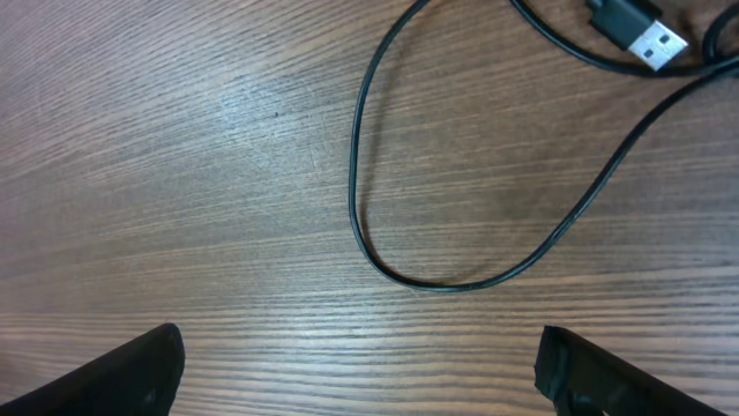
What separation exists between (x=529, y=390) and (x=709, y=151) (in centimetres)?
13.1

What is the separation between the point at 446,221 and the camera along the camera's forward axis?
0.582 ft

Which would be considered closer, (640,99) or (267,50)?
(640,99)

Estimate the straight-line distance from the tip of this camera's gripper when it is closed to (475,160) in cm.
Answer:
10.1

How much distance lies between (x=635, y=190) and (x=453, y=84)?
0.083m

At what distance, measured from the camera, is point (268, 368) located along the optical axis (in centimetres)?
25.2

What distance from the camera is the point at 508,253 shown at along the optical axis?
0.171 metres

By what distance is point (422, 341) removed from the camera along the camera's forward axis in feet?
0.662

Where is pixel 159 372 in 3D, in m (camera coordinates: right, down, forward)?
(-0.046, 0.037, 0.084)

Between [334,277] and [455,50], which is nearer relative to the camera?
[455,50]

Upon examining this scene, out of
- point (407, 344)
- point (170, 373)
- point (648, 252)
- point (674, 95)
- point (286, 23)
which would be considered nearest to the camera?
point (170, 373)

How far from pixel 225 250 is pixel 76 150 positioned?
134 mm

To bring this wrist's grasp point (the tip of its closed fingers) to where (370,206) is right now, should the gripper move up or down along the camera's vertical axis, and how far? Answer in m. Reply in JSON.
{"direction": "up", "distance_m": 0.035}

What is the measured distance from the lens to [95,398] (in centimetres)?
6.4

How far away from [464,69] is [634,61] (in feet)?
0.198

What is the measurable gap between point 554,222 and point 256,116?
0.506ft

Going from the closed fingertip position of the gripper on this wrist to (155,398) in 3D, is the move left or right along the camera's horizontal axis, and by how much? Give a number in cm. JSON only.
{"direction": "left", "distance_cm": 4.6}

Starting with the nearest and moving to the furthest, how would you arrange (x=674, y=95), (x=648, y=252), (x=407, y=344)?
(x=674, y=95) < (x=648, y=252) < (x=407, y=344)

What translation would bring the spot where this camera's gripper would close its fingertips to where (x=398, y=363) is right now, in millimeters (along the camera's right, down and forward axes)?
(19, 54, 117)

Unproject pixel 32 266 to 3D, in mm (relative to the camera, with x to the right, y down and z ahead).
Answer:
(-290, 52, 323)

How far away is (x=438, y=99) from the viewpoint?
163mm

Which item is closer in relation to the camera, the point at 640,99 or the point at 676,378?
the point at 640,99

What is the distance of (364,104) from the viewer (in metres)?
0.165

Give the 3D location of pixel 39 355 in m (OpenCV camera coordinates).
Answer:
(-0.322, 0.146, 0.367)

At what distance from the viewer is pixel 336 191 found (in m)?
0.194

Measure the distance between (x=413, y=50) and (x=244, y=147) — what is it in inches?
4.14

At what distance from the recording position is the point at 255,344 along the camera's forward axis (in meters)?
0.250
